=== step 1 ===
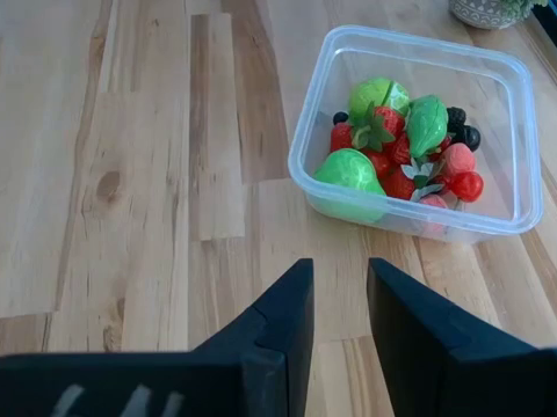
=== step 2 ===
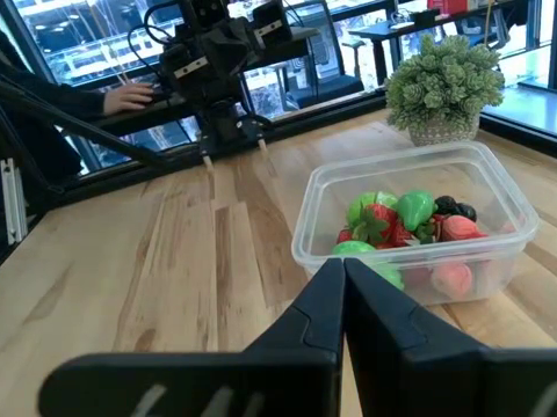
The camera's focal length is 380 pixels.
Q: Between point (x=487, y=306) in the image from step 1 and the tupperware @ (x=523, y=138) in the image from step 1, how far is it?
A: approx. 134 millimetres
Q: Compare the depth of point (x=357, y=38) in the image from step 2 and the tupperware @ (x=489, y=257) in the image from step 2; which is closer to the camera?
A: the tupperware @ (x=489, y=257) in the image from step 2
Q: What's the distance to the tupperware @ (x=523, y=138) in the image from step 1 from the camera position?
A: approx. 282 millimetres
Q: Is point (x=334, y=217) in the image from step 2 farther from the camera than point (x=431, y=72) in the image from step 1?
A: yep
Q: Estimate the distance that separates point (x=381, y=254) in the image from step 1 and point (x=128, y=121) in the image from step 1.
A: approx. 246 millimetres
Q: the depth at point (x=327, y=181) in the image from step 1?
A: approx. 277 millimetres
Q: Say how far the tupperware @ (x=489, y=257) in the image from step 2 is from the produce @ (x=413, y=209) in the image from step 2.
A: approx. 86 millimetres
